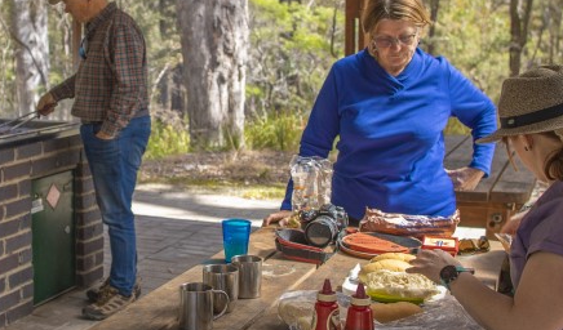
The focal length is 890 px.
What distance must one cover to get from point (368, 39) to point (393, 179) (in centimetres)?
59

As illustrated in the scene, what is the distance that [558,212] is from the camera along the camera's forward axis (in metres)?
2.26

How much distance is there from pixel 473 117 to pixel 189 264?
10.7ft

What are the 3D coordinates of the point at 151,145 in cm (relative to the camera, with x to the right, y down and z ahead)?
(-186, -28, 1265)

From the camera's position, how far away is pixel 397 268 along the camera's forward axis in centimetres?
291

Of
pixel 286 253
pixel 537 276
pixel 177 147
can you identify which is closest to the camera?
pixel 537 276

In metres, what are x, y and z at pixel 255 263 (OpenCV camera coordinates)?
(-0.09, 0.30, 2.80)

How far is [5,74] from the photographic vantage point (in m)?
22.1

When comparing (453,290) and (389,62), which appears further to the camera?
(389,62)

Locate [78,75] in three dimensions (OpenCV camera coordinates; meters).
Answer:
(-1.21, -0.53, 5.17)

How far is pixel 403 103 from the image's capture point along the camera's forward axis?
374 cm

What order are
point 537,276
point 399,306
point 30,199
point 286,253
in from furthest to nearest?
1. point 30,199
2. point 286,253
3. point 399,306
4. point 537,276

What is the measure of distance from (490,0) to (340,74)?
710 inches

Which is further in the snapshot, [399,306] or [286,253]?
[286,253]

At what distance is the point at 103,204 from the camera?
537cm

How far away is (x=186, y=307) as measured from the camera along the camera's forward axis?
2.49 meters

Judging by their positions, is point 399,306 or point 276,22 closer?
point 399,306

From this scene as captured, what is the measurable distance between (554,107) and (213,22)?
11551 millimetres

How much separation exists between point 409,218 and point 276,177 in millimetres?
7456

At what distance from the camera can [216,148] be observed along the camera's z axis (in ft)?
42.5

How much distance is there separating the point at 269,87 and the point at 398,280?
17.5 m

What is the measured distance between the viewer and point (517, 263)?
2.41 m

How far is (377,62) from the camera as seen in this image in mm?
3729
